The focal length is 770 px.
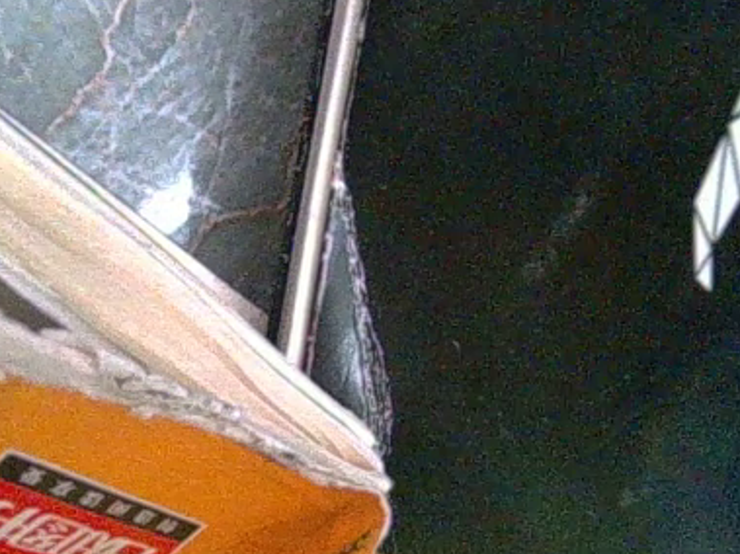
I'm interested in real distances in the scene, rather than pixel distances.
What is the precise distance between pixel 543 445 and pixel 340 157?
0.155 ft

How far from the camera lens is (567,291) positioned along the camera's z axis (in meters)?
0.094

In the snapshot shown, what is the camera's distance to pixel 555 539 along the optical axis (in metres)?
0.106

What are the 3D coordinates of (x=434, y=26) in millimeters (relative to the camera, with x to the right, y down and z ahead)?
(6, -25, 79)

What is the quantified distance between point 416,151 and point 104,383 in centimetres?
4.1

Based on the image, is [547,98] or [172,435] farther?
[547,98]

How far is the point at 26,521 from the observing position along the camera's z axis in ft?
0.200

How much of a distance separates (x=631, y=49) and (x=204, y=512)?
6.6cm

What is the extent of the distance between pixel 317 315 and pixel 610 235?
0.037 m

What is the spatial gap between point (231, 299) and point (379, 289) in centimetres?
1.7

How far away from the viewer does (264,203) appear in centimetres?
8.0

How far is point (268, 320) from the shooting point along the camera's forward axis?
86mm

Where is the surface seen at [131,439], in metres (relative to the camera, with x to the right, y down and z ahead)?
(-0.020, 0.014, 0.062)

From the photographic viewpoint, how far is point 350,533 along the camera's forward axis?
75 mm

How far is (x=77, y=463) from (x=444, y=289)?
4.5 cm

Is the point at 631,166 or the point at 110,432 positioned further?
the point at 631,166

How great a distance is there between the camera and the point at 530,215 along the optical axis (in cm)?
8.9

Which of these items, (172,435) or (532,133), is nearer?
(172,435)

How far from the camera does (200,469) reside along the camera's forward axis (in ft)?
0.216

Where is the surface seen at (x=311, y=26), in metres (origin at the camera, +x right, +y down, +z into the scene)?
(-0.006, -0.024, 0.075)

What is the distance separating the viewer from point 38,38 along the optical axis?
0.060 m
